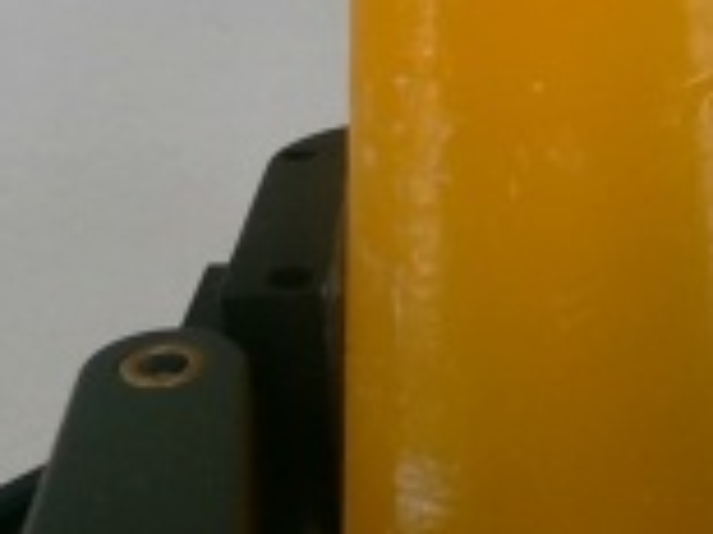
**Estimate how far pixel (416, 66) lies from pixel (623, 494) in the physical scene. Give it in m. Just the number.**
0.037

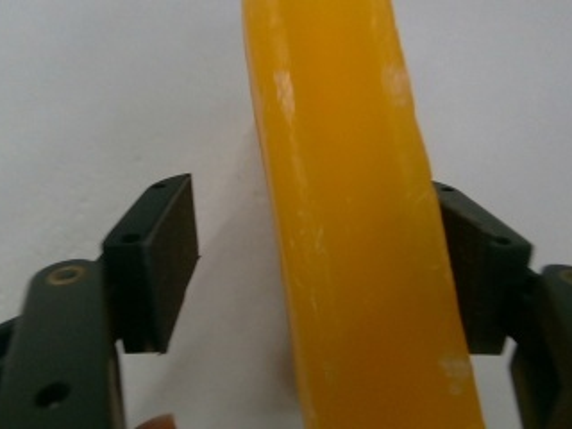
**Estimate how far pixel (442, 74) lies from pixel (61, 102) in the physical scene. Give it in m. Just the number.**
0.141

